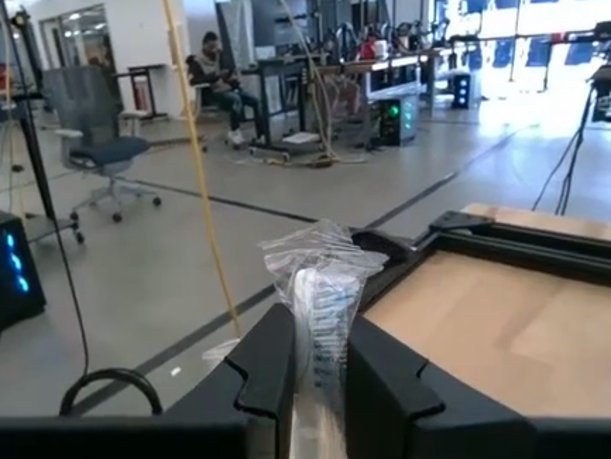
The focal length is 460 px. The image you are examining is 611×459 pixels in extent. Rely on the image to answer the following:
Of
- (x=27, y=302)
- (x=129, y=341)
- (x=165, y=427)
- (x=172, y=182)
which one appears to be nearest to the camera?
(x=165, y=427)

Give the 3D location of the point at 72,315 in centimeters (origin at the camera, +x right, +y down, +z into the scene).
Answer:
(-110.1, 40.6, 205.8)

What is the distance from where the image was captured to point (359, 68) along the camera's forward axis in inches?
173.17

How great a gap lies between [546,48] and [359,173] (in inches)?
103.19

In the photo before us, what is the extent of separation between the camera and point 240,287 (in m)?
2.236

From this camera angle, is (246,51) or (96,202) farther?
(246,51)

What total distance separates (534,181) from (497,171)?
0.331 m

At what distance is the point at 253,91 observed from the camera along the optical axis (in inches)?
181.27

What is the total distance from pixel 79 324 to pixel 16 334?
38.0 cm

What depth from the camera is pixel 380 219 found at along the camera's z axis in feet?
9.686

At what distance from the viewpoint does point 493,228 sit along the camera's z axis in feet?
1.834

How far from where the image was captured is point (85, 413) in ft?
4.584

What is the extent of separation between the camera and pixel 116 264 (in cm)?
255.7

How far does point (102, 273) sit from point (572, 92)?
4.963m

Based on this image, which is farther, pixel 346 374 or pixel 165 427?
pixel 346 374

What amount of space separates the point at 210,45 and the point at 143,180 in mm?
1551

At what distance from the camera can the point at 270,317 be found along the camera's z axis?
0.098 metres

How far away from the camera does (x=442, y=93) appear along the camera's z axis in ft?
18.179

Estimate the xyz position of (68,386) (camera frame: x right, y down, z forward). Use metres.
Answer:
(-0.873, 0.577, 1.592)

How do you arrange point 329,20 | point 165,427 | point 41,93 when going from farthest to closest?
point 329,20 > point 41,93 > point 165,427

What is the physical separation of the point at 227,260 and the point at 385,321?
2.167m

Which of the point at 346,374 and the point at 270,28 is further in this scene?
the point at 270,28

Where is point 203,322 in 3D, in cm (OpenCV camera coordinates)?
(-44.7, 40.8, 196.4)
